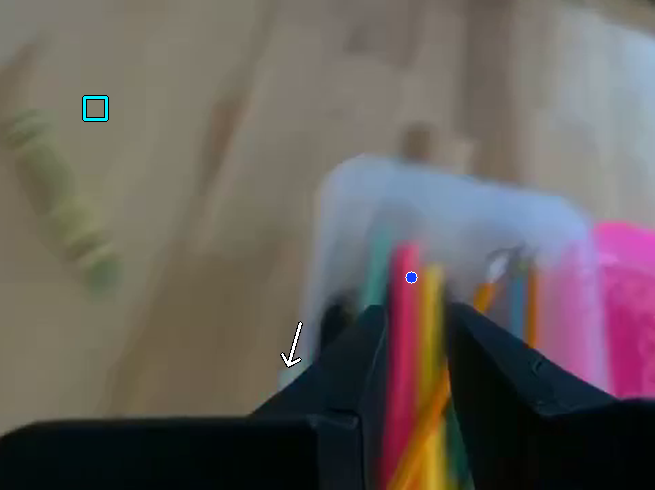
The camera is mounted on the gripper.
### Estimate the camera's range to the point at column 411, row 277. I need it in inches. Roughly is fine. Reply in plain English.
Its depth is about 8 inches.

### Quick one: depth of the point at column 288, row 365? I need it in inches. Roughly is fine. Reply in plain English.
I'd say 8 inches.

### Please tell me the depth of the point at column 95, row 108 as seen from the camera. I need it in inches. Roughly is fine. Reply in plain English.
It's about 9 inches away.

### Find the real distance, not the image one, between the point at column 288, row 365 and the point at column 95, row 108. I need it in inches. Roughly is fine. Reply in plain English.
6 inches

